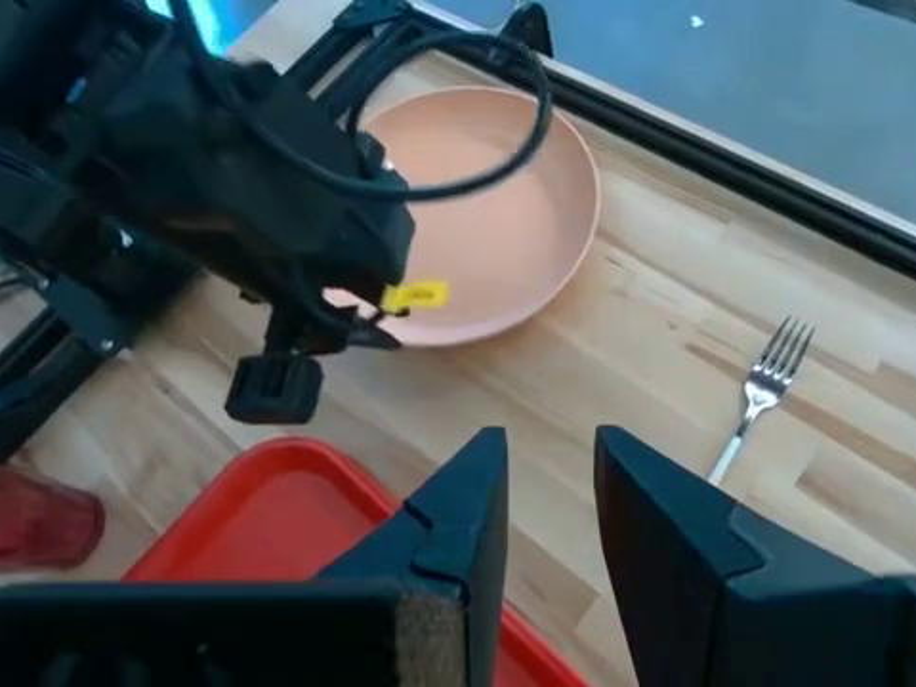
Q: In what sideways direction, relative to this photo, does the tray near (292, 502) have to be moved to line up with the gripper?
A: right
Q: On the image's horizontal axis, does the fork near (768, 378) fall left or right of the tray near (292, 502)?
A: right
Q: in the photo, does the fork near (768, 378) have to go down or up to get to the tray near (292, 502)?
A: down
